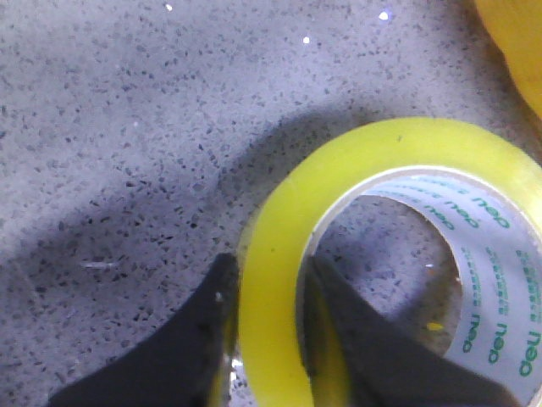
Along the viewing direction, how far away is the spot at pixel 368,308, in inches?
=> Roughly 3.3 in from the viewpoint.
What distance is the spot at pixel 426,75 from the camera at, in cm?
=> Somewhere near 18.9 cm.
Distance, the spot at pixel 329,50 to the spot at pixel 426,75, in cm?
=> About 4.7 cm, straight-line.
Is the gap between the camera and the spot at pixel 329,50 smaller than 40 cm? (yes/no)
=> Yes.
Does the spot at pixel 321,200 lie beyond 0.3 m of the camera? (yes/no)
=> No.
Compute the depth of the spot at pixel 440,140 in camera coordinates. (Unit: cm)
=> Close to 12.5 cm.
